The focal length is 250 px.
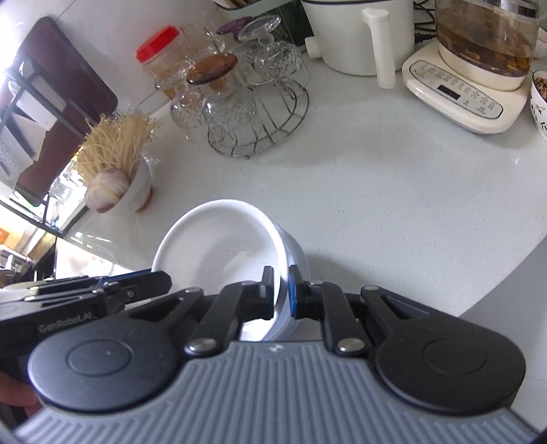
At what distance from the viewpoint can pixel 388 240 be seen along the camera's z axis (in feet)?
0.751

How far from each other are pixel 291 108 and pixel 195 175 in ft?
0.579

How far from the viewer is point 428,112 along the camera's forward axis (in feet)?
0.899

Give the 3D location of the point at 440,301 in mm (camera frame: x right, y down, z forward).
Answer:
(148, 83, 185)

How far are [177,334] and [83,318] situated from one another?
90mm

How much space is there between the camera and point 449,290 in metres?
0.185

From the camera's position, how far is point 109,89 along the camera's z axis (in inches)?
14.95

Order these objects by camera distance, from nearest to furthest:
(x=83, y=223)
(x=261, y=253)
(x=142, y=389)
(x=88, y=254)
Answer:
(x=142, y=389)
(x=261, y=253)
(x=88, y=254)
(x=83, y=223)

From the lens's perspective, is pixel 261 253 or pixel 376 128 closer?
pixel 261 253

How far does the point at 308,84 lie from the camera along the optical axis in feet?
1.218

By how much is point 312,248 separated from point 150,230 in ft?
0.821

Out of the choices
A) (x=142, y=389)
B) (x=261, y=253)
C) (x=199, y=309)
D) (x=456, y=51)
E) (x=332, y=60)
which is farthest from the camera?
(x=332, y=60)

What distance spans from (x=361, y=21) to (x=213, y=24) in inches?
10.11

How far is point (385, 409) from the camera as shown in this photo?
1.32 inches

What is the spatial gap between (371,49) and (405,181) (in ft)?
0.640

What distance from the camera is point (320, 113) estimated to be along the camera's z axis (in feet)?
1.094

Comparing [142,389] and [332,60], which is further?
[332,60]

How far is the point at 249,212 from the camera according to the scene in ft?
0.512

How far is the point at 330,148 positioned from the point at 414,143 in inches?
4.11

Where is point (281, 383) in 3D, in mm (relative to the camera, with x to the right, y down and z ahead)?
(1, 35, 42)

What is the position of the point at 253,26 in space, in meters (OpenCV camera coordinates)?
(-0.031, -0.242, 0.269)

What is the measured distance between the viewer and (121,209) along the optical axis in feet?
1.049

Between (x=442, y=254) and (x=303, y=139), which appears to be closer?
(x=442, y=254)
